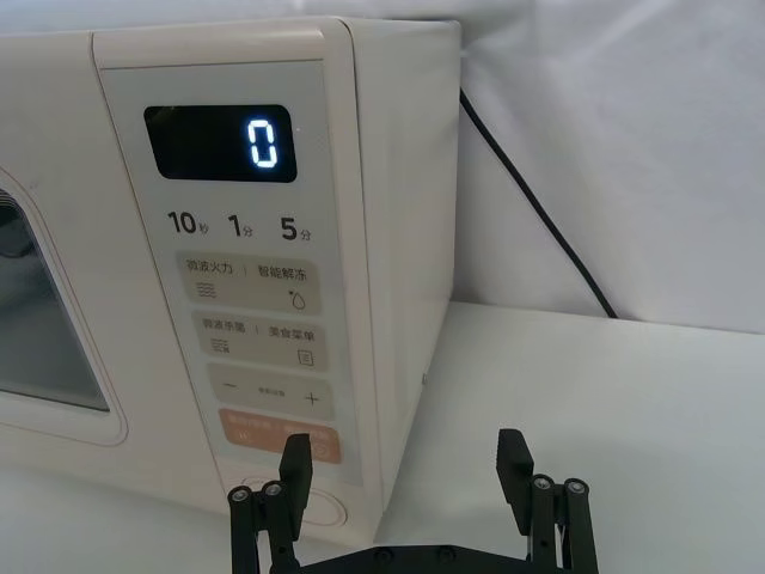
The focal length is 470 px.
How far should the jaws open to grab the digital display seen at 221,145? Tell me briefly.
Close to 2.4cm.
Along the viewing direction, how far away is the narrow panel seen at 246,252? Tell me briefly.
Around 17.2cm.
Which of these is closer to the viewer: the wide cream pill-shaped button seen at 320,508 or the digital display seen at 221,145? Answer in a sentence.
The digital display is in front.
